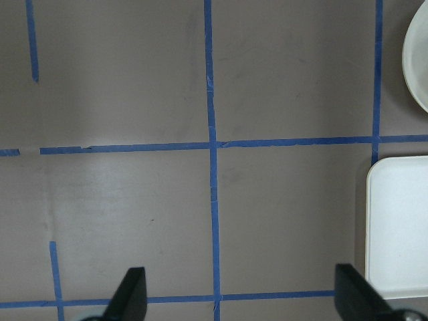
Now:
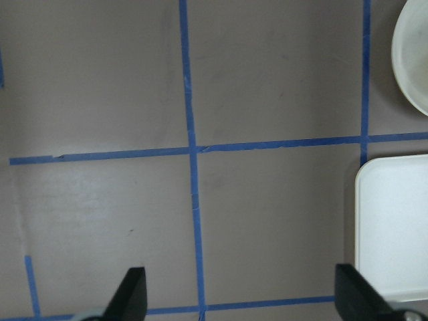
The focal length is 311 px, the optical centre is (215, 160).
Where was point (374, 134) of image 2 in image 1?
[385, 135]
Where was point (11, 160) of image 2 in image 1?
[42, 149]
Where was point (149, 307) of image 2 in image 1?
[167, 295]
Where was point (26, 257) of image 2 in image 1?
[51, 242]
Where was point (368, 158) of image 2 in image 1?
[378, 157]
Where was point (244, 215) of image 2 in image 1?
[259, 209]
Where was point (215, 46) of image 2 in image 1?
[237, 48]
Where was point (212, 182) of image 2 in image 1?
[230, 176]
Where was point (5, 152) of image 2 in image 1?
[37, 142]
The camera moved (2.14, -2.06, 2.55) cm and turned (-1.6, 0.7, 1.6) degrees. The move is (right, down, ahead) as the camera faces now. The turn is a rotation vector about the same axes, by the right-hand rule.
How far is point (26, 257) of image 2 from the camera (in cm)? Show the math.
In image 1: (51, 242)
Lens distortion: small
With the camera's turn undone = (51, 242) rotated by (1.6, -0.7, -1.6) degrees = (50, 238)
Disparity in x = 50 − 26 = 24 px
Pixels from centre = 50 − 215 = -165 px
Depth = (focal length × move right − pixels from centre × move ahead) ÷ disparity = (311 × 2.14 − (-165) × 2.55) ÷ 24 = (665.54 − (-420.75)) ÷ 24 = 1086.29 ÷ 24 = 45.3 cm
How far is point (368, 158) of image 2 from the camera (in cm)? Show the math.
In image 1: (378, 157)
Lens distortion: small
With the camera's turn undone = (378, 157) rotated by (1.6, -0.7, -1.6) degrees = (373, 144)
Disparity in y = 144 − 158 = -14 px
Pixels from centre = 144 − 160 = -16 px
Depth = (focal length × move down − pixels from centre × move ahead) ÷ disparity = (311 × (-2.06) − (-16) × 2.55) ÷ (-14) = (-640.66 − (-40.8)) ÷ (-14) = -599.86 ÷ (-14) = 42.8 cm
